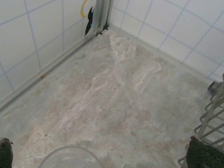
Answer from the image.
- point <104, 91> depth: 15.6 in.
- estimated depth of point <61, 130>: 12.9 in.
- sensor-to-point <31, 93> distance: 14.2 in.
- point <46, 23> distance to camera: 14.9 in.
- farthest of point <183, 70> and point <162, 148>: Point <183, 70>.
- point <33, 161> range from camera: 11.4 in.
